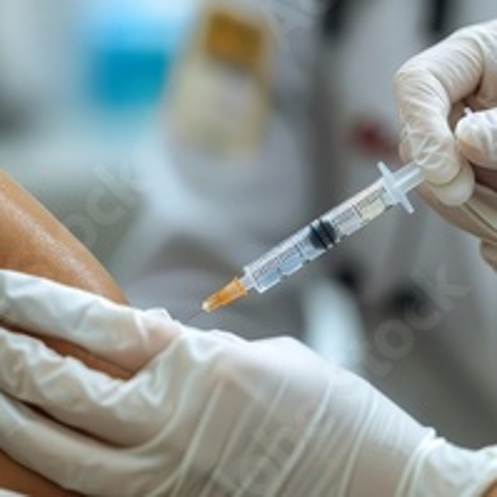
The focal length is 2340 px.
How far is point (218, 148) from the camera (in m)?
1.201
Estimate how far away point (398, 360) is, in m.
1.178
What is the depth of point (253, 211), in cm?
121.3
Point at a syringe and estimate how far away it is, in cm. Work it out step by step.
Pixel: (320, 236)
Endpoints: (206, 310), (420, 173)
Size in the image = sqrt((420 - 206)**2 + (310 - 173)**2) = 254 px
Actual size ~ 9.6 cm
Depth = focal length * actual size / size in the image = 2340 * 9.6 / 254 = 88.4 cm
